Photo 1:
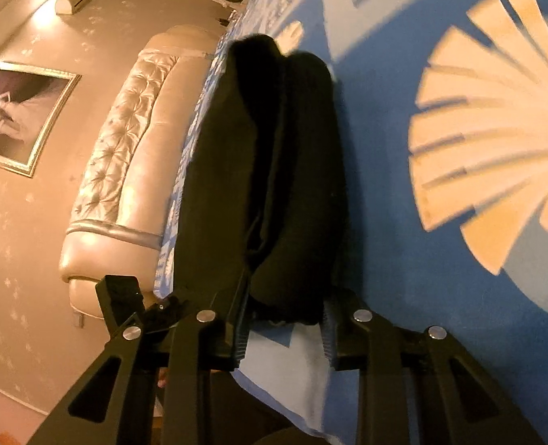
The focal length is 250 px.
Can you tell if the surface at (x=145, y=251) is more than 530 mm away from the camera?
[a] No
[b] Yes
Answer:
[b]
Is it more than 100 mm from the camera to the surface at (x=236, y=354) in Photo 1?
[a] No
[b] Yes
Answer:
[a]
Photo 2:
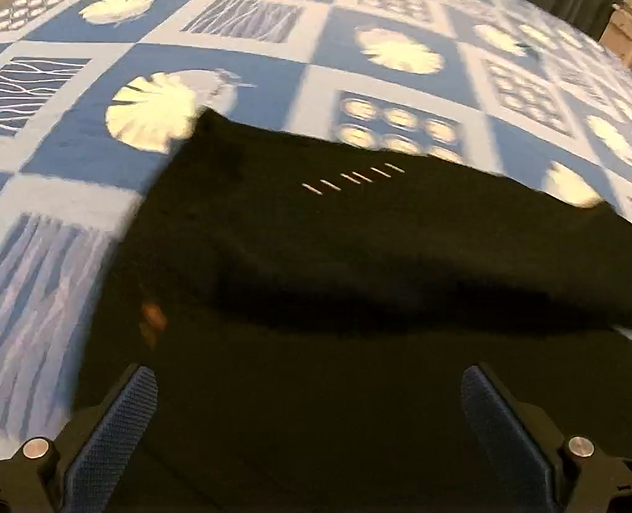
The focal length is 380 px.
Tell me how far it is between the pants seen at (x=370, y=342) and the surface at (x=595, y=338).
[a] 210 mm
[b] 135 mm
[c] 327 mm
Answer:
[a]
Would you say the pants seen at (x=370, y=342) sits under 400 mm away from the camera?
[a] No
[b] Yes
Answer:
[b]
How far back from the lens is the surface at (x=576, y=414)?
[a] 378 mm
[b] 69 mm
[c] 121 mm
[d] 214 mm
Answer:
[d]
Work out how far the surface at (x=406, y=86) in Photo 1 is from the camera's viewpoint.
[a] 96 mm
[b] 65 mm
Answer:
[a]
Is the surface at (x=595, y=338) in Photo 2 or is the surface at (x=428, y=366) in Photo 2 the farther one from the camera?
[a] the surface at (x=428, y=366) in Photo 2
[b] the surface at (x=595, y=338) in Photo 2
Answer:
[b]
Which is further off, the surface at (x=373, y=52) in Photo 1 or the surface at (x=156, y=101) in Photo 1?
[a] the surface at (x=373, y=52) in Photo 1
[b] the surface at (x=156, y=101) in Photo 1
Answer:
[b]
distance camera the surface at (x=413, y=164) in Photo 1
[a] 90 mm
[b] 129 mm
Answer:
[a]
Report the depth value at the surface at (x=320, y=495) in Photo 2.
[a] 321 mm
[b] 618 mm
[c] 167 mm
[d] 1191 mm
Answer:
[c]
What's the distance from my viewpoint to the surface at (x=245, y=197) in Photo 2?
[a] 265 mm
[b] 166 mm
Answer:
[a]
